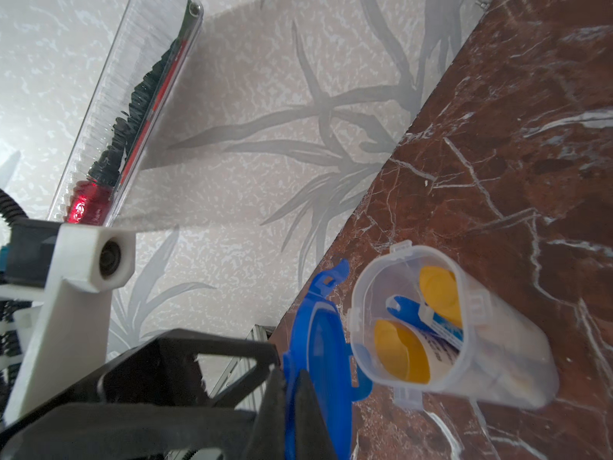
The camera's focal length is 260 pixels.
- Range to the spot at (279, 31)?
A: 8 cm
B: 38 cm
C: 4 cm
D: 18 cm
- B
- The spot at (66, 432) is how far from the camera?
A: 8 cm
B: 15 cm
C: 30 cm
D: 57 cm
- A
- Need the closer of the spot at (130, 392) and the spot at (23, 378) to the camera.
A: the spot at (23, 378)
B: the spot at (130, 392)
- A
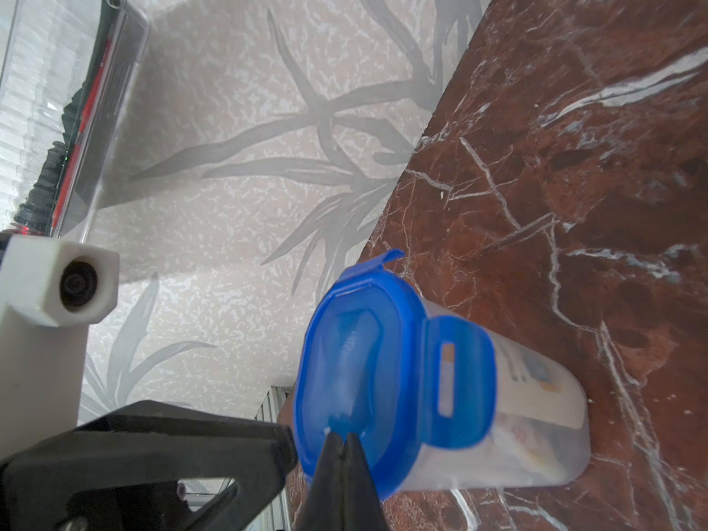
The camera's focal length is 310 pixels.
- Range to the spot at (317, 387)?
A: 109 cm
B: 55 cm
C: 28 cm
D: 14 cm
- D
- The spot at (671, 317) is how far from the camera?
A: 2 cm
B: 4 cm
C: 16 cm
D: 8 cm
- C
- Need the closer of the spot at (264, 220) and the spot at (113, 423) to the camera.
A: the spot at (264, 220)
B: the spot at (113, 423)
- B
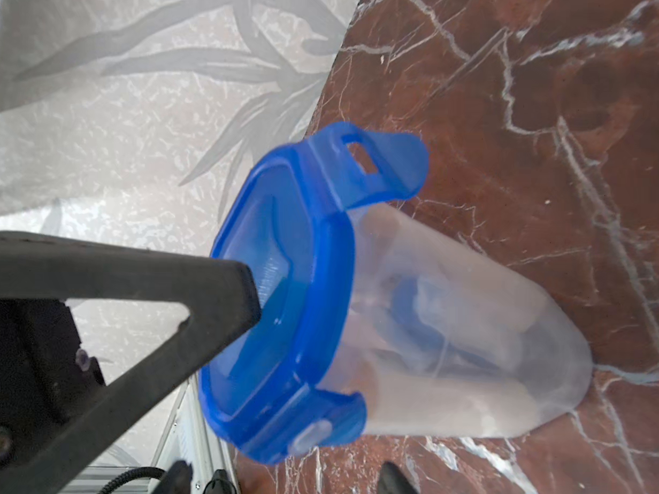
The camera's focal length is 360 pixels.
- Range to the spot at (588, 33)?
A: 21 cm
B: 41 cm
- A
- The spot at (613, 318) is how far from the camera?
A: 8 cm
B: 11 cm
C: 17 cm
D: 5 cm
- C
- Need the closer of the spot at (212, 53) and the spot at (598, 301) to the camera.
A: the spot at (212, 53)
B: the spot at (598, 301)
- B
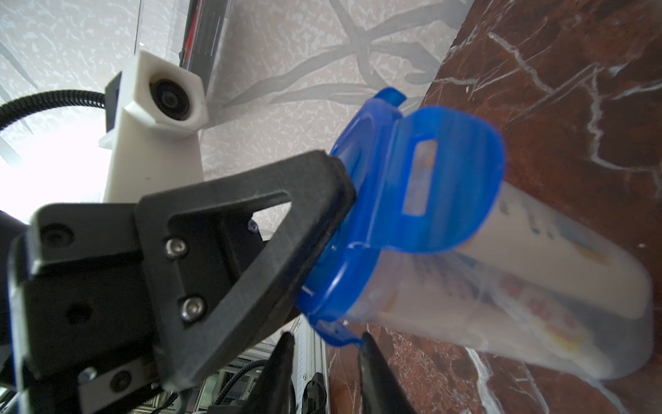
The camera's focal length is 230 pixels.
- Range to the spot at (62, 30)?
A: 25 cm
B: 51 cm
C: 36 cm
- C
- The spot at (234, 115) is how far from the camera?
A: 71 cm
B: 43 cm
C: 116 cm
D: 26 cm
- B
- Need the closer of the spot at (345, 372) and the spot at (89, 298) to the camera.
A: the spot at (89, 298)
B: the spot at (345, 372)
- A
